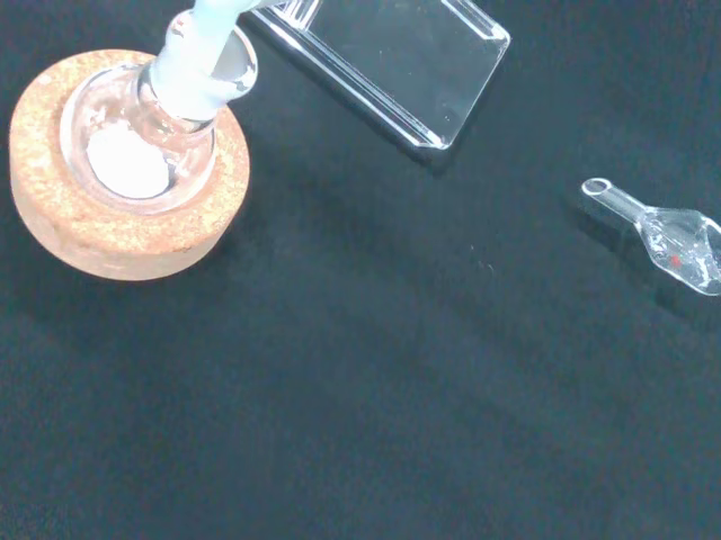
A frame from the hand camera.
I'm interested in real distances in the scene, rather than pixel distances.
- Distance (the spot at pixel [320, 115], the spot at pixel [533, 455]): 180 millimetres
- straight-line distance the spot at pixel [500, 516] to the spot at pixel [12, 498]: 184 millimetres
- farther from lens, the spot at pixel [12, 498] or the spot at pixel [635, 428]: the spot at pixel [635, 428]
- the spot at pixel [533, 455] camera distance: 305 millimetres
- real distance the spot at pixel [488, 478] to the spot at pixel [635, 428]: 93 millimetres
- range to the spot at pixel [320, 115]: 314 millimetres
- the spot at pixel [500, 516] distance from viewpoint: 288 millimetres
